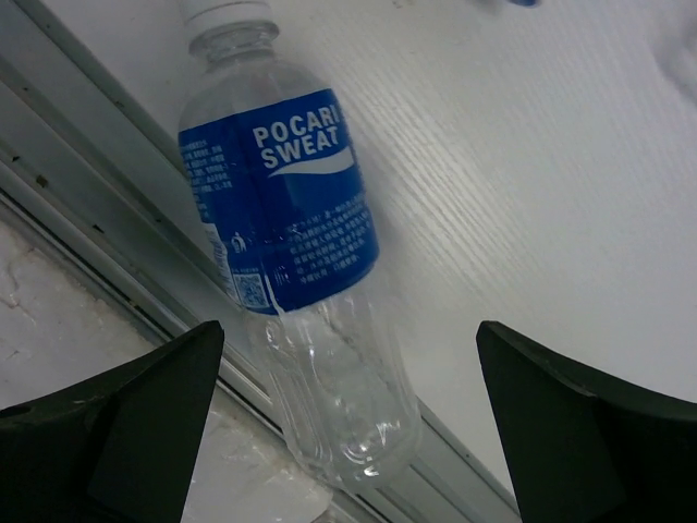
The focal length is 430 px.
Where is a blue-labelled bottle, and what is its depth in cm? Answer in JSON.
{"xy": [289, 218], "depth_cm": 13.5}
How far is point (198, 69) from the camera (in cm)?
18.1
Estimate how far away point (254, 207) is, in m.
0.134
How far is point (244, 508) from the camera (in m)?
0.250
